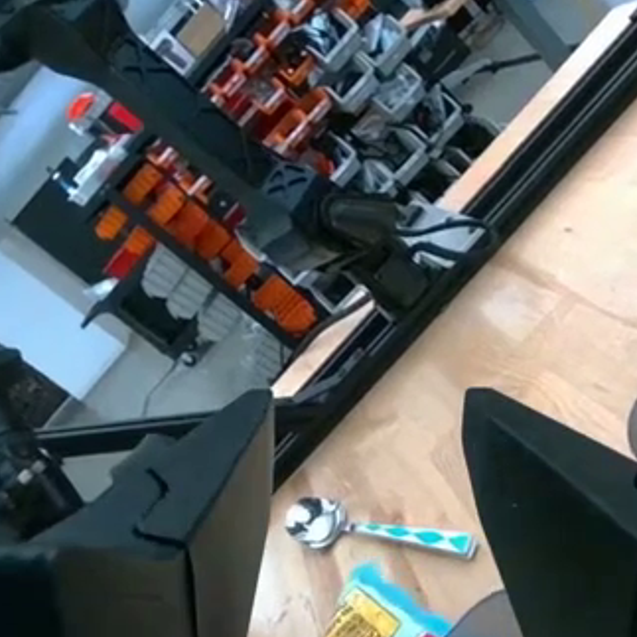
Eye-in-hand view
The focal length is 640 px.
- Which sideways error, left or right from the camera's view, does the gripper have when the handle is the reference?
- left
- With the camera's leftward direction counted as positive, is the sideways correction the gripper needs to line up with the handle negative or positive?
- negative
